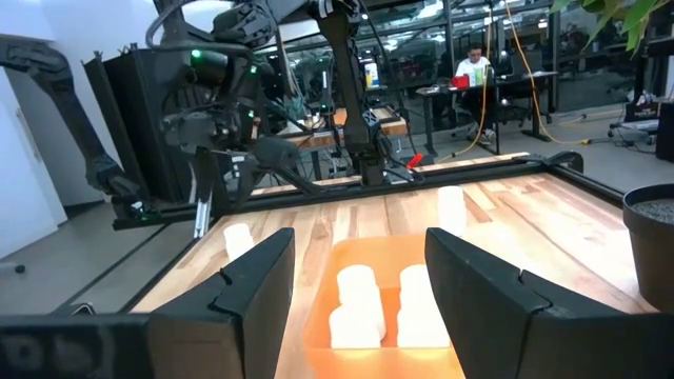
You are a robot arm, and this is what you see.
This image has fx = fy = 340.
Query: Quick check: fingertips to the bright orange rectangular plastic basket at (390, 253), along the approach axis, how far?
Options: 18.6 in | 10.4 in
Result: 10.4 in
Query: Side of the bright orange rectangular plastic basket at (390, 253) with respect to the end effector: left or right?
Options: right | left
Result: right
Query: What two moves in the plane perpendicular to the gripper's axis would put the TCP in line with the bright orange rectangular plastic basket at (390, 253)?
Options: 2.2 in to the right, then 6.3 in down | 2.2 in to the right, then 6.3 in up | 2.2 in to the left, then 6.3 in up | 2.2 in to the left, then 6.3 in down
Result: 2.2 in to the right, then 6.3 in down
